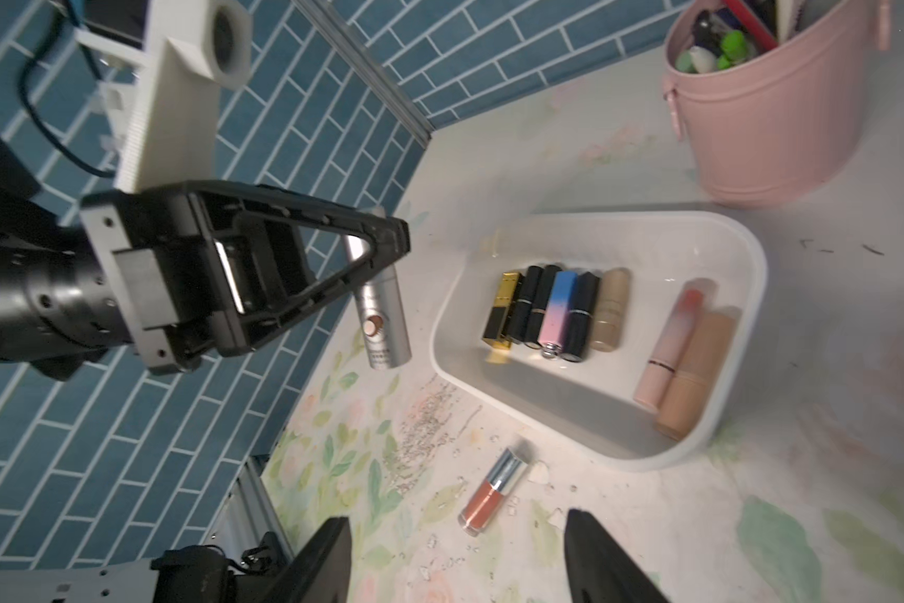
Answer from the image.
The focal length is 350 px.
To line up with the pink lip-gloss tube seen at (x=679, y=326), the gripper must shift right.
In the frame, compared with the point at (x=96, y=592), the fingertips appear higher.
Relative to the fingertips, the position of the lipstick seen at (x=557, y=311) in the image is higher.
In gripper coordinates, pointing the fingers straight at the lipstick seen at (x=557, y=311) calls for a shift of 9.9 cm right and 4.9 cm down.
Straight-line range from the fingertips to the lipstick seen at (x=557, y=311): 26.5 cm.
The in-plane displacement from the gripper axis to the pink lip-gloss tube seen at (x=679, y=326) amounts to 16.8 cm right and 2.9 cm down.
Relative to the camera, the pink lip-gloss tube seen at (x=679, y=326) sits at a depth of 26.1 cm.
